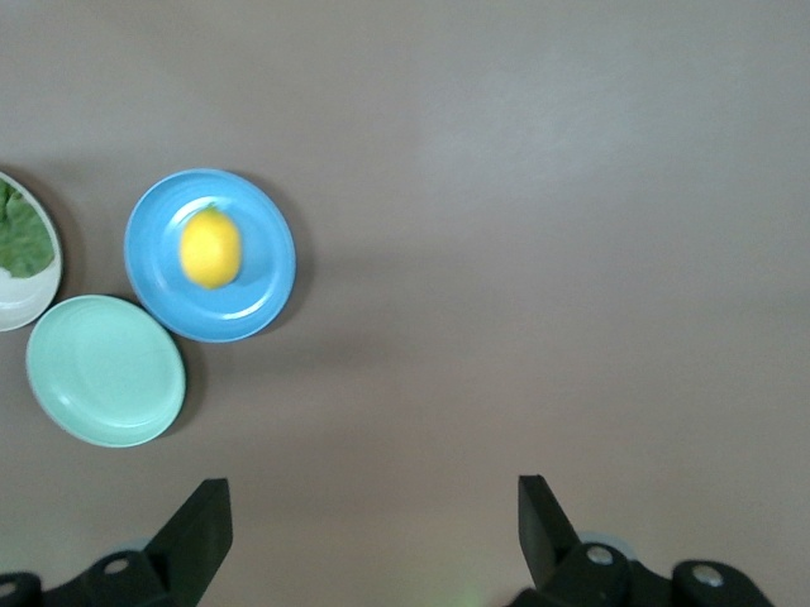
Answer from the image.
<question>What side-to-side motion aligns the claw with the lemon at [209, 239]? Reply in plain English.</question>
<answer>Maybe 19.2 centimeters left.</answer>
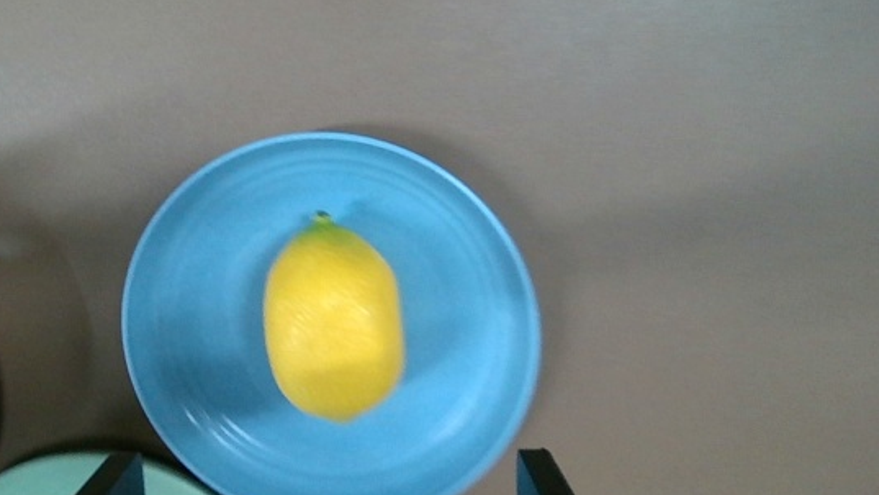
<question>What side-to-side motion aligns the claw with the blue plate at [387, 467]? Reply in plain English.</question>
<answer>Maybe 1.9 centimeters right.</answer>
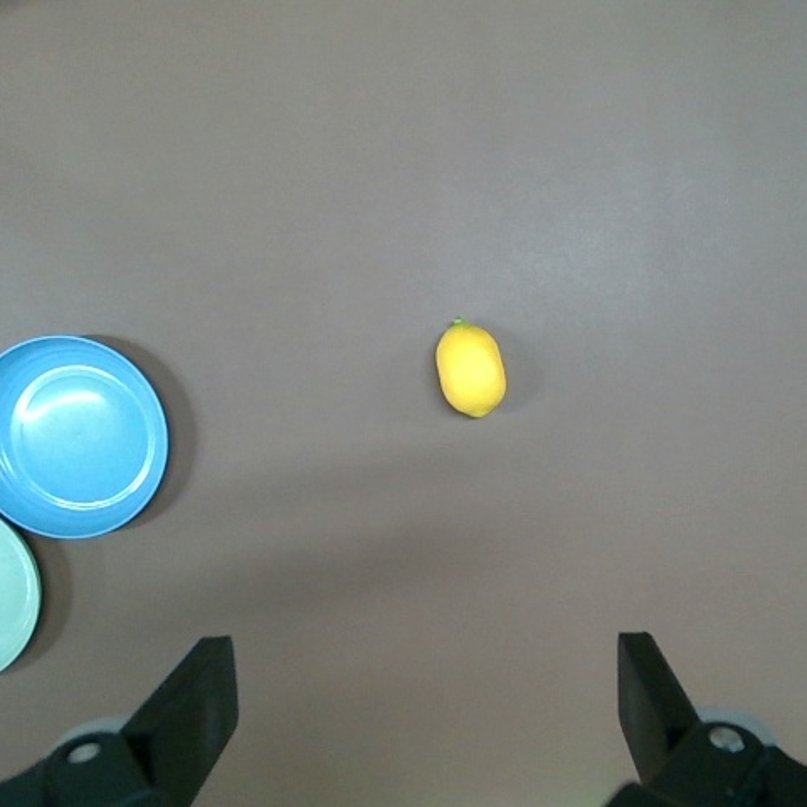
<question>What side-to-side motion aligns the claw with the lemon at [469, 357]? Reply in plain English.</question>
<answer>Maybe 1.3 centimeters right.</answer>
